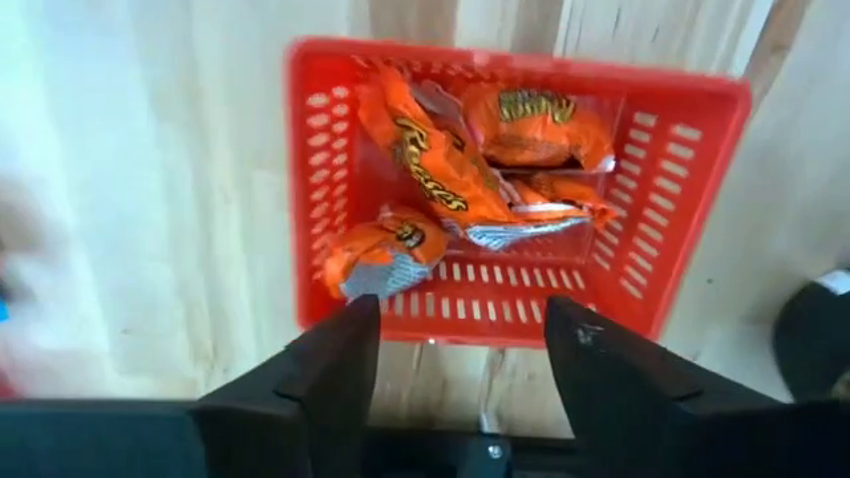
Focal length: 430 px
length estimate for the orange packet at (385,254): 5.5cm
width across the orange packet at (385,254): 3.3cm
